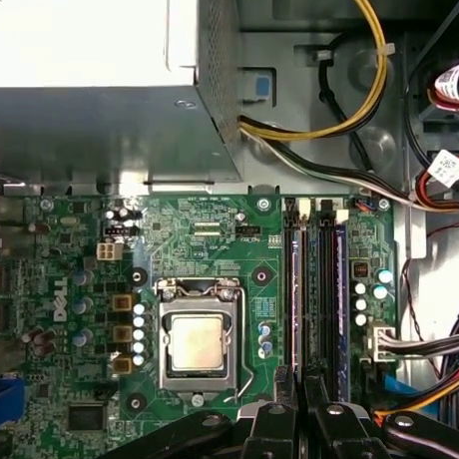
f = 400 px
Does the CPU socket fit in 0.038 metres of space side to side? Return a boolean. false
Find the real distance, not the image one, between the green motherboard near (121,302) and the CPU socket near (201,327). 0.049 metres
